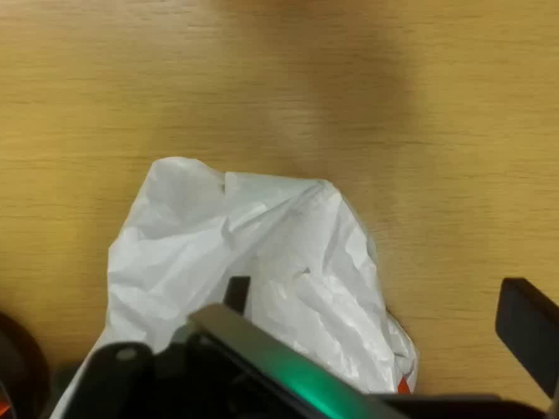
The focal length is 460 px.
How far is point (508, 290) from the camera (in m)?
0.155
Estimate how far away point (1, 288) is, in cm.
31.7
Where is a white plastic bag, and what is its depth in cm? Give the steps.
Pixel: (219, 224)
Opposite edges: (110, 249), (379, 291)
Size in the image = sqrt((379 - 110)**2 + (291 - 249)**2) = 272 px
Actual size ~ 14.8 cm
Depth = focal length * actual size / size in the image = 460 * 14.8 / 272 = 25.0 cm
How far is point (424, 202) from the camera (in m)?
0.313
